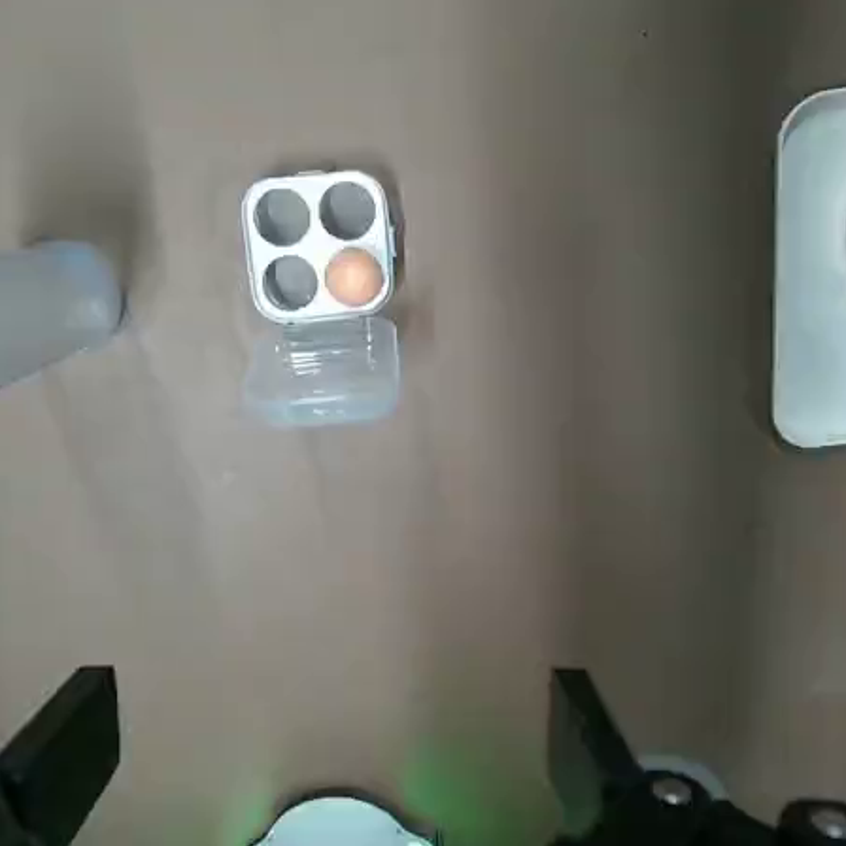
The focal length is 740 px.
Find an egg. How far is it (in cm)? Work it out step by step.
Pixel: (354, 282)
Endpoints: (337, 253), (369, 302)
Span in the image = sqrt((369 - 337)^2 + (302 - 253)^2) = 59 px
True span: about 4.1 cm
Distance from the camera = focal length * true span / span in the image = 740 * 4.1 / 59 = 51.4 cm
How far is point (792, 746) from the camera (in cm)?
68.3
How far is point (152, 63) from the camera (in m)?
0.524
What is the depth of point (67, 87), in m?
0.529
